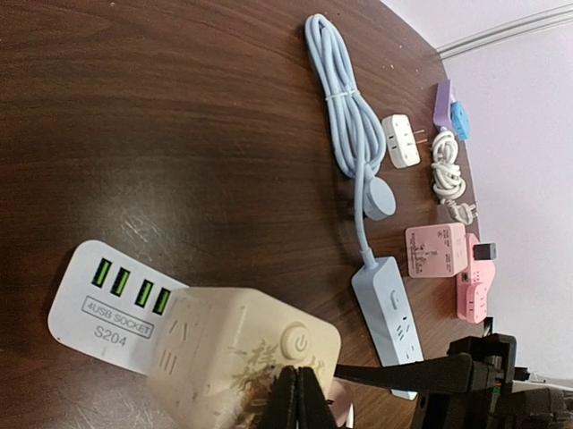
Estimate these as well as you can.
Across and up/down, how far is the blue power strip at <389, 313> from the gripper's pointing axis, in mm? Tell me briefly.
Shift 85 mm to the right and 94 mm down.
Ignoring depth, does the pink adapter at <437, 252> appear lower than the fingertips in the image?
No.
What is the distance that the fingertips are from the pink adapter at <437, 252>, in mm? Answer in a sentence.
Distance from the claw tips to the pink adapter at <437, 252> is estimated at 271 mm.
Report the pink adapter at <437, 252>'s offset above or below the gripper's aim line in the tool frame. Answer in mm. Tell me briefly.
The gripper should go 71 mm down.
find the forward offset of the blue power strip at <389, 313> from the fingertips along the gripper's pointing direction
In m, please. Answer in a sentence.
Along the gripper's pointing direction, the blue power strip at <389, 313> lies ahead of the fingertips by 0.14 m.
